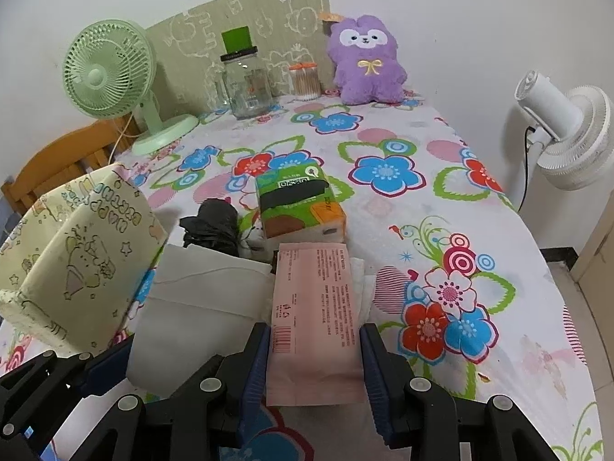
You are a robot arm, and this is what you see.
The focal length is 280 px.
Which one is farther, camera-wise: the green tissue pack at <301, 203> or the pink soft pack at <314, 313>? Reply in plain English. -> Probably the green tissue pack.
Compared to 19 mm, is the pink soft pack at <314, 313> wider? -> yes
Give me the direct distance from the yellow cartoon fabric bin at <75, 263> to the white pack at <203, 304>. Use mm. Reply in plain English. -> 120 mm
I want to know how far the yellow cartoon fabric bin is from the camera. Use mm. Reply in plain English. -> I'd estimate 152 mm.
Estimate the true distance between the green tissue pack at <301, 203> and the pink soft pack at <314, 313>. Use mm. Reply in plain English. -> 90 mm or so.
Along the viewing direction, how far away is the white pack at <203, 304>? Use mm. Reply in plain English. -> It's 139 mm away.
